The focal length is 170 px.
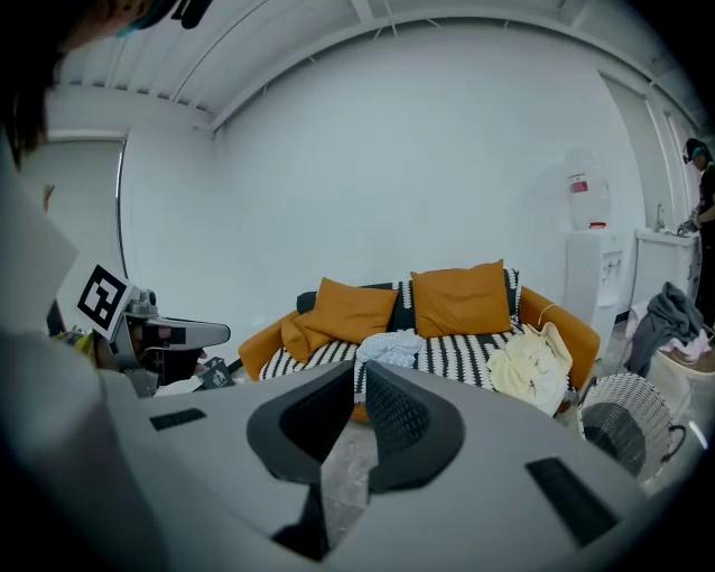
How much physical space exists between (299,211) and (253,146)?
913 mm

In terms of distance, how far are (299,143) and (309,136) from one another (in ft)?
0.316

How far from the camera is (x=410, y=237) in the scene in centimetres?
99.4

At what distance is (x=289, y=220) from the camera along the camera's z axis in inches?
47.58

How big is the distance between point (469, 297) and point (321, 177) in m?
1.203

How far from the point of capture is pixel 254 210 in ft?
4.251

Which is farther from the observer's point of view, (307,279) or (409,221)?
(307,279)

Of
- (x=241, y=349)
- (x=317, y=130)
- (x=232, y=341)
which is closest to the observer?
(x=241, y=349)

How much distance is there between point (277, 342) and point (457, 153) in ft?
5.355

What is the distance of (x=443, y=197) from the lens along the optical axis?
0.872m

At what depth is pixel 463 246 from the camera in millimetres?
905

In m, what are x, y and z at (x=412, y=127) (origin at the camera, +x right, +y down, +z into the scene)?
(0.350, -0.997, 0.797)

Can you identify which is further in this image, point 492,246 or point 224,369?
point 224,369

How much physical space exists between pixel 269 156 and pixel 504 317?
201.7 centimetres

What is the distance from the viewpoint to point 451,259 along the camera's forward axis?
950mm

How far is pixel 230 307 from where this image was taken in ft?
5.034

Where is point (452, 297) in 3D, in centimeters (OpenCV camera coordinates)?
(48.5, 6.2, 80.3)

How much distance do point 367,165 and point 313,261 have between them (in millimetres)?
767

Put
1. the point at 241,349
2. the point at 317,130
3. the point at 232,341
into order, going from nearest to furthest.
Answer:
the point at 241,349 → the point at 317,130 → the point at 232,341

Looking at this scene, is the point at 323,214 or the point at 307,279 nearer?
the point at 323,214

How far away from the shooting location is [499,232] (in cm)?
80.9

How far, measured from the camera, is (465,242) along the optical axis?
895mm

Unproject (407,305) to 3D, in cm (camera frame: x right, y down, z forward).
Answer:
(30.6, 12.1, 101.6)
